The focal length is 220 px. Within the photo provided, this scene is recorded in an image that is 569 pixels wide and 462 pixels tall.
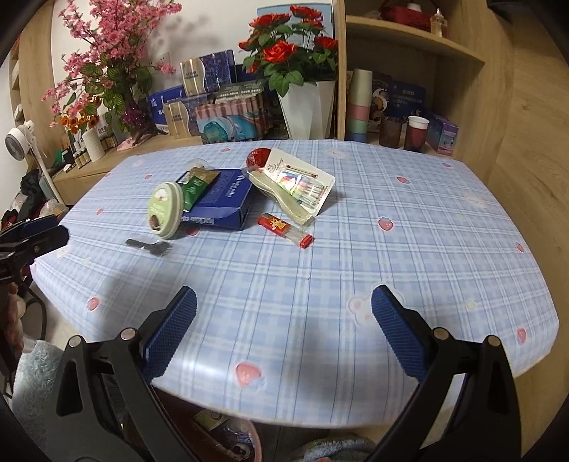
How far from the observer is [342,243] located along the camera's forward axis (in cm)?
28.7

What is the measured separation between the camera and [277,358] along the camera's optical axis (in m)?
0.183

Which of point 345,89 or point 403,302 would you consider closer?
point 403,302

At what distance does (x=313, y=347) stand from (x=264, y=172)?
0.848ft

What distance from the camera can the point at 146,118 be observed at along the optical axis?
0.841 m

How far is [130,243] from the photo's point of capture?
1.013 ft

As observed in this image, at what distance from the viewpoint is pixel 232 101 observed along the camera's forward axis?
0.527 meters

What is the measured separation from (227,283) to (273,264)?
0.061 meters

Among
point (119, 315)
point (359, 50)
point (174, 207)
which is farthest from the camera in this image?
point (359, 50)

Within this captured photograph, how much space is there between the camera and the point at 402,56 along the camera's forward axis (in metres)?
0.552

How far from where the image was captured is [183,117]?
0.730m

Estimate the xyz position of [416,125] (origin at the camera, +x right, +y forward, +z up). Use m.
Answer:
(0.378, 0.498, 0.294)

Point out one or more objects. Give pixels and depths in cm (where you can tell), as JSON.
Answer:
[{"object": "bin", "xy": [227, 439]}, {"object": "candle pack", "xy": [294, 185], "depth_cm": 32.6}]

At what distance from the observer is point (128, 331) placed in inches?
2.49

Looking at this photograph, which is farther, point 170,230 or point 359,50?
point 359,50

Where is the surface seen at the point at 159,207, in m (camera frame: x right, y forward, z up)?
(-0.190, 0.295, 0.031)

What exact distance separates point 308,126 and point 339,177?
0.799ft

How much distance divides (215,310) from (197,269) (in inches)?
2.67
